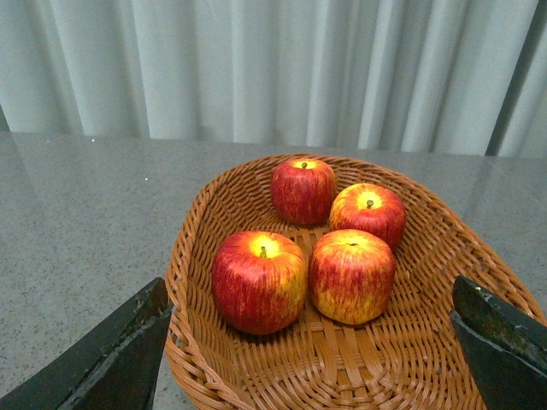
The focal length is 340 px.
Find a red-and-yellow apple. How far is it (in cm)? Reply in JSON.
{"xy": [302, 187], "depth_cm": 34.1}
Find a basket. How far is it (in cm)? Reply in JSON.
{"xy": [399, 360], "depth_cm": 23.6}
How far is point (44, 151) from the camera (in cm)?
59.5
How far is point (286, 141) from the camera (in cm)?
68.8
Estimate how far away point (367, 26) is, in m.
0.57
